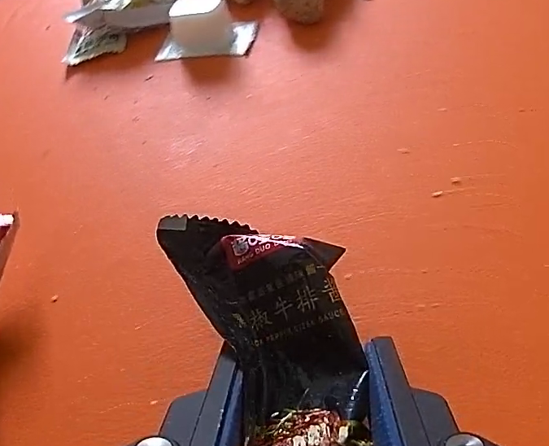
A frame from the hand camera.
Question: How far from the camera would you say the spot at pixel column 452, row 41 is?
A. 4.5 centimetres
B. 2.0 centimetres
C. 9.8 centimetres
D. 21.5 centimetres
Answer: D

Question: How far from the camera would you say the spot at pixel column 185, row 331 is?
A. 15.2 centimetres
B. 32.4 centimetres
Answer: A

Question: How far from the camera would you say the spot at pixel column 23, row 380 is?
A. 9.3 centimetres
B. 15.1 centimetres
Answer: B

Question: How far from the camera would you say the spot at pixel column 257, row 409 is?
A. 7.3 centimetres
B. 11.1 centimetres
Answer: B

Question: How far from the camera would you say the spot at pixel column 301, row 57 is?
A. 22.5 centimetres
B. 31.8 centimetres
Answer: A

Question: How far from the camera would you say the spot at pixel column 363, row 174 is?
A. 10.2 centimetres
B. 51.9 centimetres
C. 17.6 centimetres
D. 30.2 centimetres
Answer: C

